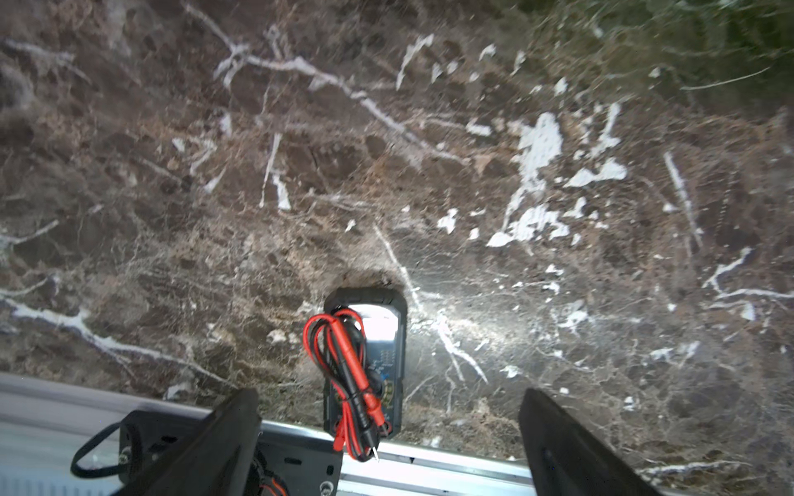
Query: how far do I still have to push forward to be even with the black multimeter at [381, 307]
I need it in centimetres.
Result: 10.5
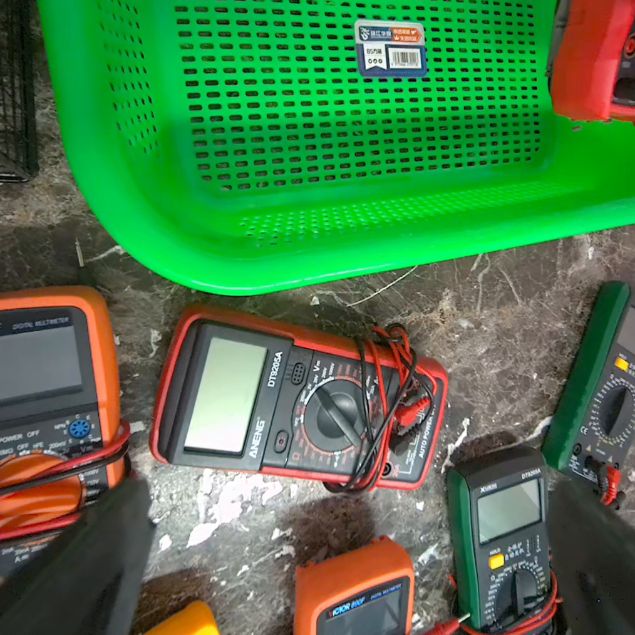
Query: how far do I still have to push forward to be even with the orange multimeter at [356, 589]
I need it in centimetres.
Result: 8.9
